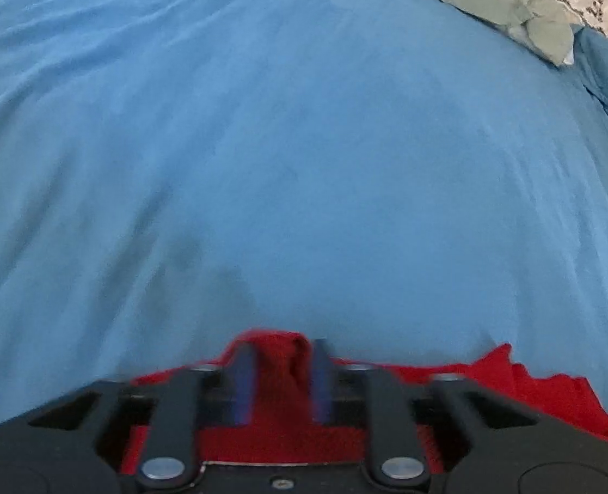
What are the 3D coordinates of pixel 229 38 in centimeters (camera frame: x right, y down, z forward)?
(-6.1, -17.5, 30.3)

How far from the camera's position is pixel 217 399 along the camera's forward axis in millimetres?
89

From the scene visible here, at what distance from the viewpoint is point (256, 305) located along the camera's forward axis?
7.26 inches

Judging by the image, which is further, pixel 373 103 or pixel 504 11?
pixel 504 11

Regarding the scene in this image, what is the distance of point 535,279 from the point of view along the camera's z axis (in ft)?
0.867

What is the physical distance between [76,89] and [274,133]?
136 millimetres

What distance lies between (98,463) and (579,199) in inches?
18.39

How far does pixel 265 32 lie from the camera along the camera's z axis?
12.85 inches

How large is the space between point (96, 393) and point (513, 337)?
23.3 centimetres

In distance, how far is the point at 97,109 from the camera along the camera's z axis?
0.705 feet

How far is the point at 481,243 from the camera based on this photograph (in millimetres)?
263

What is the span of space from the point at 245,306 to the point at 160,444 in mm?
120

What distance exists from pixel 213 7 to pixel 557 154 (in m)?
0.413

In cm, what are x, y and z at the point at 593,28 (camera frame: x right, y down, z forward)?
(85.4, -63.5, 82.1)

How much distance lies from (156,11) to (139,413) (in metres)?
0.339

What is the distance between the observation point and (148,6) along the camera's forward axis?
0.972ft

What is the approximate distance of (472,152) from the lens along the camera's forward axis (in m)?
0.326

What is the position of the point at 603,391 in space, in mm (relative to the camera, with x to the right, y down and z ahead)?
(228, 108, 229)

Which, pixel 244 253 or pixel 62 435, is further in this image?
pixel 244 253

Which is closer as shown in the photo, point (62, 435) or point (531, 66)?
point (62, 435)

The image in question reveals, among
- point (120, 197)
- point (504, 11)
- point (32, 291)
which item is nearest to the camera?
point (32, 291)

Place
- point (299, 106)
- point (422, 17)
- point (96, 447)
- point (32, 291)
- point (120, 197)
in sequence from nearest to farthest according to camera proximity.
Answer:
point (96, 447) < point (32, 291) < point (120, 197) < point (299, 106) < point (422, 17)

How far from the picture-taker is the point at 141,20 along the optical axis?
0.280 metres
